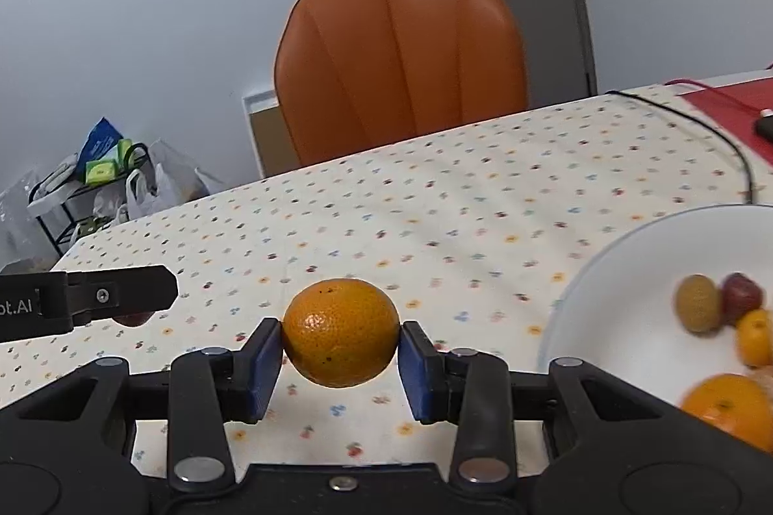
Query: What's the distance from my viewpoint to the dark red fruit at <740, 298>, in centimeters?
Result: About 16.6cm
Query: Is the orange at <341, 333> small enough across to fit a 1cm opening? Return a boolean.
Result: False
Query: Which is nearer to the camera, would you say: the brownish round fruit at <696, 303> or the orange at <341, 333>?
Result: The orange
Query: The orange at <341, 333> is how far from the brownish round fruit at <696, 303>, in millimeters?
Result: About 172mm
